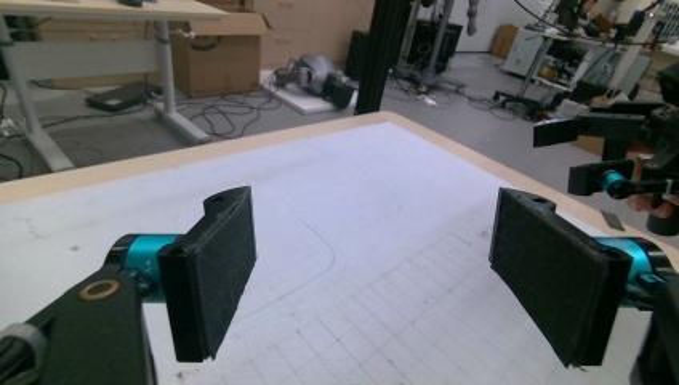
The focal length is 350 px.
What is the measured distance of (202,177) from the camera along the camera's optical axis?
0.41 m

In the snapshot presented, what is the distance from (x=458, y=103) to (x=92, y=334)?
10.999 feet

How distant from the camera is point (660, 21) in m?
2.79

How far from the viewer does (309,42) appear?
117.89 inches

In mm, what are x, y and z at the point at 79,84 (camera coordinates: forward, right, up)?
(2092, -1582, 657)

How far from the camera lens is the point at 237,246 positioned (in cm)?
8.6

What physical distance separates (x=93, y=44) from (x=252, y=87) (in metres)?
1.10

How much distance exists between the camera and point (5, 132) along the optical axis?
1.57 m

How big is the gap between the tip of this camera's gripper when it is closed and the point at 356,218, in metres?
0.28

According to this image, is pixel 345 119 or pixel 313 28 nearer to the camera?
pixel 345 119

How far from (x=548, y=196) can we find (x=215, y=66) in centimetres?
224.8

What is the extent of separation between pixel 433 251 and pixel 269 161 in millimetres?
239

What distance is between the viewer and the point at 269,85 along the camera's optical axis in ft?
8.54

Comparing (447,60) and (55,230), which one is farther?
(447,60)

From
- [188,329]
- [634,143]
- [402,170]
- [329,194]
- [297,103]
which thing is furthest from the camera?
[297,103]

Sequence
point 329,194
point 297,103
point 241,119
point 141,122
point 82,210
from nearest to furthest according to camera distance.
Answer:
point 82,210
point 329,194
point 141,122
point 241,119
point 297,103

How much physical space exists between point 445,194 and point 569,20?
348.3 centimetres

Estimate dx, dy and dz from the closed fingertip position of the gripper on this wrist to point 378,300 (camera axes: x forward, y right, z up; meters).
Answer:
(0.184, 0.024, -0.085)

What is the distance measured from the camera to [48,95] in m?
1.98

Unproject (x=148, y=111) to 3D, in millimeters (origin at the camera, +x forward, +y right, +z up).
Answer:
(2005, -1112, 470)

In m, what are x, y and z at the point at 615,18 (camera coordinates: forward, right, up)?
(2.924, 2.337, 1.473)

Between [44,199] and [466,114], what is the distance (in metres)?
2.93

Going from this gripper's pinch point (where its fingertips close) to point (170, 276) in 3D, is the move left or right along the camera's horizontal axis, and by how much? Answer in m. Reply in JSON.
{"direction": "left", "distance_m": 0.042}

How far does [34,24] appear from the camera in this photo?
1495mm

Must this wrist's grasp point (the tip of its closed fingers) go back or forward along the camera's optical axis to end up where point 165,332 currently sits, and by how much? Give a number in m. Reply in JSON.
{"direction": "forward", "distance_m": 0.128}

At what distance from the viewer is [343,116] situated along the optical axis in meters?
2.36

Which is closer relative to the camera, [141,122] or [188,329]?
[188,329]
